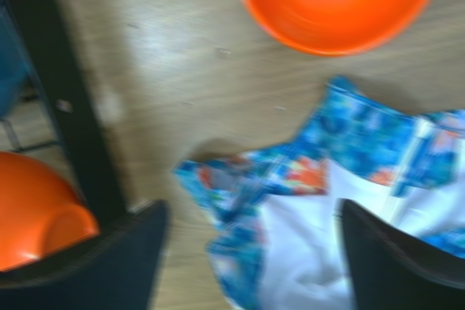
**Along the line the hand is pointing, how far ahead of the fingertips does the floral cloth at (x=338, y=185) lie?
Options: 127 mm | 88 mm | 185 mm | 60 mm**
60 mm

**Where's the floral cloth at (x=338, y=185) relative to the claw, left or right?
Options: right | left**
right

